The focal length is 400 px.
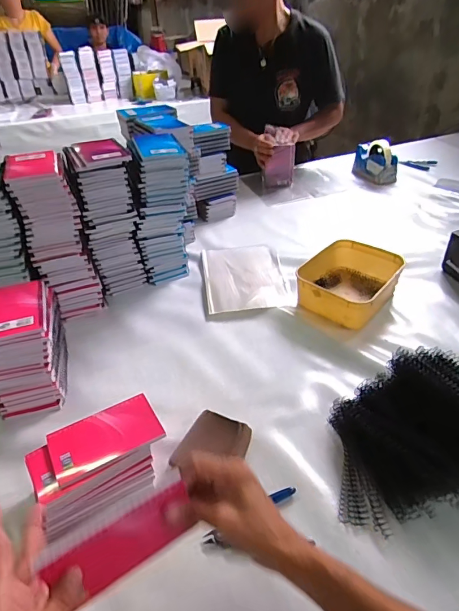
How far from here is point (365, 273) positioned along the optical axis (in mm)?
871

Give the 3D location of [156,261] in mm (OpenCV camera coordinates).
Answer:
(-160, -97, 894)

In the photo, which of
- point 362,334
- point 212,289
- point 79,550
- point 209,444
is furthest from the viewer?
point 212,289

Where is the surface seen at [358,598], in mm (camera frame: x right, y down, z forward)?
(103, 235, 324)

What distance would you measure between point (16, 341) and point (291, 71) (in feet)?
4.114

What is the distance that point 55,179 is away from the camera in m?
0.678

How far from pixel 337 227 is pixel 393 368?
0.684 metres

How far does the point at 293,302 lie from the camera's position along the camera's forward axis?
0.812 metres

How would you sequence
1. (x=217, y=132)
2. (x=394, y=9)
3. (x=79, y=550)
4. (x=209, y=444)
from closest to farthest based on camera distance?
(x=79, y=550) < (x=209, y=444) < (x=217, y=132) < (x=394, y=9)

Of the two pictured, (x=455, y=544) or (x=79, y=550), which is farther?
(x=455, y=544)

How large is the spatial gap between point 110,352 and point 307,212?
2.502ft

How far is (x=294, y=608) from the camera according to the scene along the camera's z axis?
401mm

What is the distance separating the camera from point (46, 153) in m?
0.752

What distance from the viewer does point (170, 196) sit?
800 millimetres

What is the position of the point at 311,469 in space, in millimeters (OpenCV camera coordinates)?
(106, 212, 524)

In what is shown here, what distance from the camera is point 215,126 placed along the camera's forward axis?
110.9cm

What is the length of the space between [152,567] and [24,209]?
0.573 metres

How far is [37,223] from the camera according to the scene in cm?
70.2

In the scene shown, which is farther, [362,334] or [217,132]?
[217,132]

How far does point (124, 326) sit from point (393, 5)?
95.29 inches

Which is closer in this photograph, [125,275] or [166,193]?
[166,193]

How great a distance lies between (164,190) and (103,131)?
6.269ft

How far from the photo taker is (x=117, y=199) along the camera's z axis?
75.5cm
